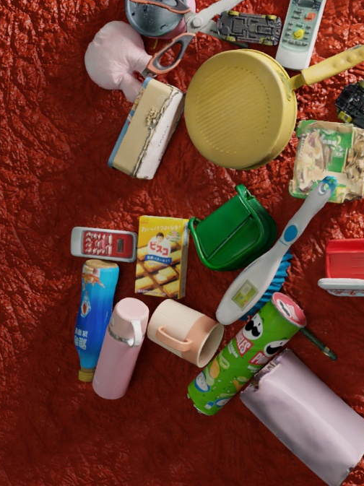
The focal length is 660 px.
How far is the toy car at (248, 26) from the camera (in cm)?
108.9
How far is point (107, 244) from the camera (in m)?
1.205
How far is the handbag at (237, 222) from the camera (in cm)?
110.8
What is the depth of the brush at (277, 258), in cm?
102.7
